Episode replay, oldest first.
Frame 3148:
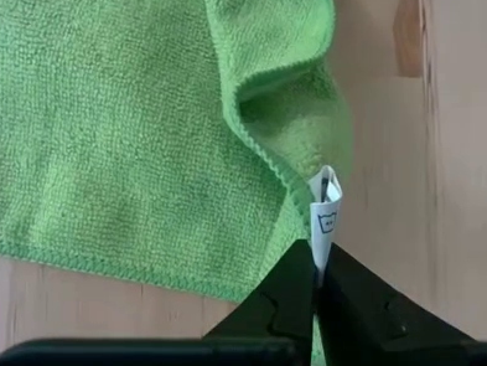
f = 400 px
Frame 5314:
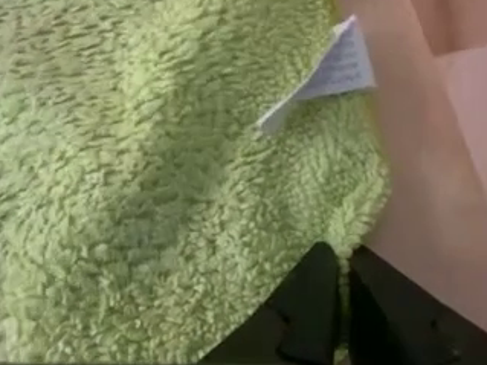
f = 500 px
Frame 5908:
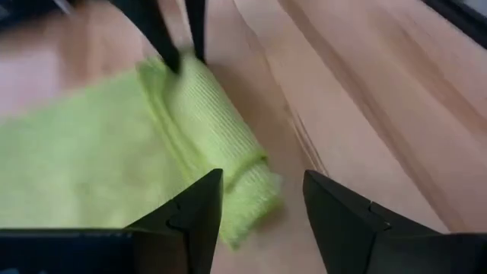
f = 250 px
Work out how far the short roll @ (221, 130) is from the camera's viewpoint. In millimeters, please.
about 141 mm
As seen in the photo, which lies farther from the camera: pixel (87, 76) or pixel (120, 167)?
pixel (87, 76)
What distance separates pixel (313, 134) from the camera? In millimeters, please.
about 146 mm
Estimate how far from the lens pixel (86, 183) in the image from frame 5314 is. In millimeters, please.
about 118 mm
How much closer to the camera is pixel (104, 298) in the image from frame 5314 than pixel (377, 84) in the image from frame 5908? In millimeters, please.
44 mm
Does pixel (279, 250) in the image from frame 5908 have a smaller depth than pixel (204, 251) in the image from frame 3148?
yes
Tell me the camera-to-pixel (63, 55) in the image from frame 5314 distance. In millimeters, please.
about 131 mm
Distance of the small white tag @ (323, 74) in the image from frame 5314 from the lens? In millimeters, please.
about 120 mm
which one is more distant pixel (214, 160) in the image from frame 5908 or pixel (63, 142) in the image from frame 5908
pixel (63, 142) in the image from frame 5908
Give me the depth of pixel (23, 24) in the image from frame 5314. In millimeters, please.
about 135 mm
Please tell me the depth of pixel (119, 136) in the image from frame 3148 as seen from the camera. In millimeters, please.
about 162 mm
